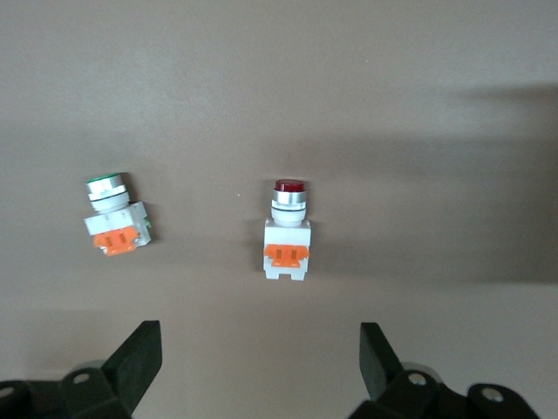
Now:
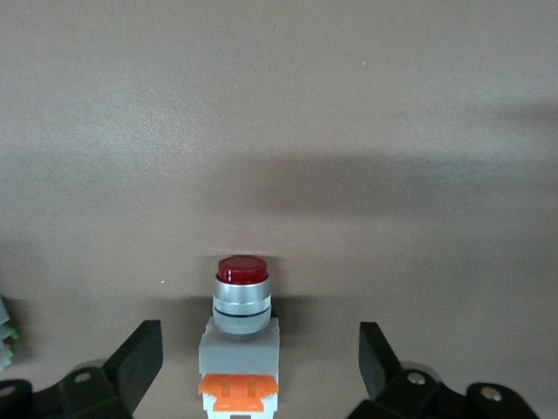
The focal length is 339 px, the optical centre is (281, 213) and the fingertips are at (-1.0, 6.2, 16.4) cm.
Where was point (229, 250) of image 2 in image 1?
[280, 176]
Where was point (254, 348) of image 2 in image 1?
[295, 229]
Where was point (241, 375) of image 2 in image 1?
[288, 245]
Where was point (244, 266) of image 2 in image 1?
[291, 182]
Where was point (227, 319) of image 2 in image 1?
[280, 212]
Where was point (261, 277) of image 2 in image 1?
[301, 189]
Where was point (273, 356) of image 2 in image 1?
[306, 234]
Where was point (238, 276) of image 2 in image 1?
[288, 187]
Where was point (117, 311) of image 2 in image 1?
[210, 212]
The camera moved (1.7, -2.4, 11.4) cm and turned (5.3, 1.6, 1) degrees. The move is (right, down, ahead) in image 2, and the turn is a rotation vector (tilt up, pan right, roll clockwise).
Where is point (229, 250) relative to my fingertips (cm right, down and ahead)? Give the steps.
Match in image 1: (280, 176)
Lens distortion: small
With the camera's turn undone = (280, 176) rotated by (-5.3, -1.6, -1) degrees = (270, 208)
Disparity in y = 208 - 250 = -42 px
Pixels from centre = 208 - 213 = -5 px
Depth = (focal length * move down - pixels from centre * move ahead) / disparity = (339 * (-2.4) - (-5) * 11.4) / (-42) = (-813.6 - (-57)) / (-42) = -756.6 / (-42) = 18.0 cm
Right of the camera = (x - centre x) * depth / focal length = (229 - 281) * 18.0 / 339 = -2.8 cm
Down from the camera = (y - centre y) * depth / focal length = (250 - 213) * 18.0 / 339 = 2.0 cm
From the fingertips = (right, down, depth) - fingertips = (-2.8, 2.0, 18.0) - (-1.0, 6.2, 16.4) = (-1.8, -4.2, 1.6) cm
Is that point where the fingertips would close? no
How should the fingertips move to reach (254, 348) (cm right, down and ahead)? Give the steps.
Match in image 1: (295, 229)
Lens distortion: small
With the camera's turn undone = (295, 229) rotated by (-5.3, -1.6, -1) degrees = (286, 260)
Disparity in y = 260 - 348 = -88 px
Pixels from centre = 260 - 213 = 47 px
Depth = (focal length * move down - pixels from centre * move ahead) / disparity = (339 * (-2.4) - 47 * 11.4) / (-88) = (-813.6 - 535.8) / (-88) = -1349.4 / (-88) = 15.3 cm
Right of the camera = (x - centre x) * depth / focal length = (254 - 281) * 15.3 / 339 = -1.2 cm
Down from the camera = (y - centre y) * depth / focal length = (348 - 213) * 15.3 / 339 = 6.1 cm
From the fingertips = (right, down, depth) - fingertips = (-1.2, 6.1, 15.3) - (-1.0, 6.2, 16.4) = (-0.2, -0.1, -1.1) cm
Is that point where the fingertips would close? yes
